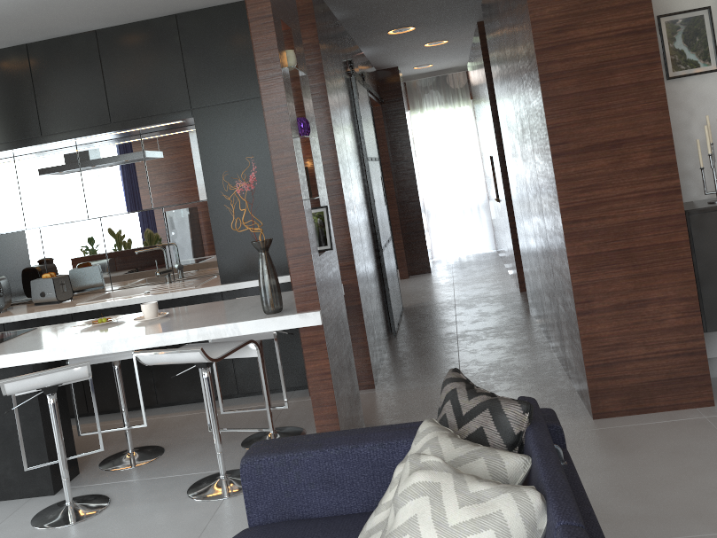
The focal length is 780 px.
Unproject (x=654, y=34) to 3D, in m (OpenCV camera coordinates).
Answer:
(1.37, -1.08, 3.56)

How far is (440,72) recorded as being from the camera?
34.3 feet

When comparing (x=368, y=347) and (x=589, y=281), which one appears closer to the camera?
(x=589, y=281)

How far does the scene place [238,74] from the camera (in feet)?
16.2

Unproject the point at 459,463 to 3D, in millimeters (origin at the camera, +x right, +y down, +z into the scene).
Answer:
(251, 480, 2017)

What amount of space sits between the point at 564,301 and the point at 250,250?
202cm

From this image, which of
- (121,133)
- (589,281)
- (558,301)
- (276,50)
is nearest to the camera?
(276,50)

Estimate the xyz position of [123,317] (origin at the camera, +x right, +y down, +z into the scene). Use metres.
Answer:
(-1.29, 0.26, 4.30)

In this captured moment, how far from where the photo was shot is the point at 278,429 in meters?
4.39

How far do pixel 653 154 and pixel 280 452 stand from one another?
7.38ft

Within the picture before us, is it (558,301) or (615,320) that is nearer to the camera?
(615,320)

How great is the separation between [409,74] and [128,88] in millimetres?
5924

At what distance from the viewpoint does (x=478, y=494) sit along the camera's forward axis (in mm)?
1747

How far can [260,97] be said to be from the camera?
194 inches

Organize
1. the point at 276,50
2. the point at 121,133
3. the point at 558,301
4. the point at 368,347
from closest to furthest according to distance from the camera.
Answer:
the point at 276,50, the point at 558,301, the point at 368,347, the point at 121,133

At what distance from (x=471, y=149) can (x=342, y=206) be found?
618cm

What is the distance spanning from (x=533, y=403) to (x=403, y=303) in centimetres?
553

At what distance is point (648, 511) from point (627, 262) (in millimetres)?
1246

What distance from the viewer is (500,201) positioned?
809 cm

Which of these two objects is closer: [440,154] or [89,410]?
[89,410]

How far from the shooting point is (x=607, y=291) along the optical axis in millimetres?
3746

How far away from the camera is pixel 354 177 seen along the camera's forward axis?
18.0 ft

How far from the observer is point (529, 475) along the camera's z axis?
6.48 feet
